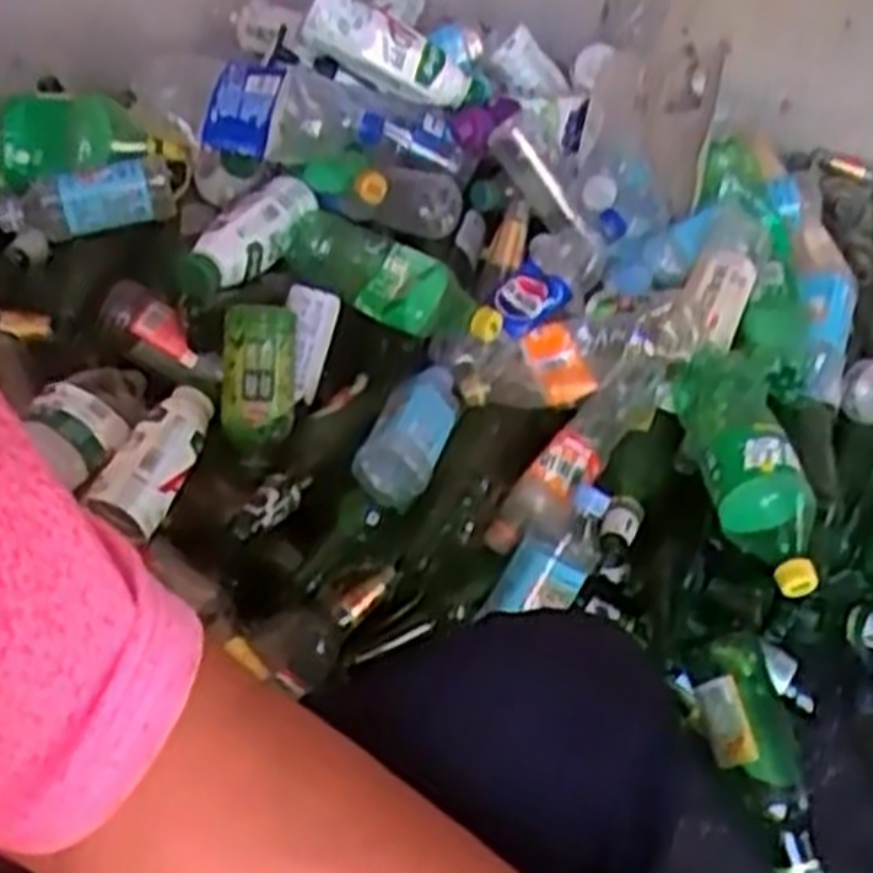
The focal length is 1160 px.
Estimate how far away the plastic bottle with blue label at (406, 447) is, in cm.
103.4
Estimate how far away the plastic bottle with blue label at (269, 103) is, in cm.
114.1
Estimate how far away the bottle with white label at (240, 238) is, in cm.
109.9
